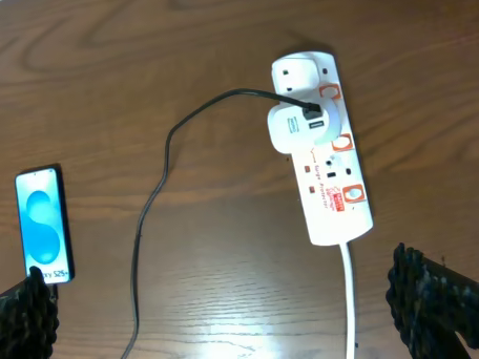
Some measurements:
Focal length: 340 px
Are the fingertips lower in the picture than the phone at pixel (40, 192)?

yes

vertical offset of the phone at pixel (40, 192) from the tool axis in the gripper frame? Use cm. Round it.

down: 16

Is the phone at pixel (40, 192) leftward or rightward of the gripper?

left

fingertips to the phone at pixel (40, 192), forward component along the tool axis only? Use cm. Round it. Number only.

34

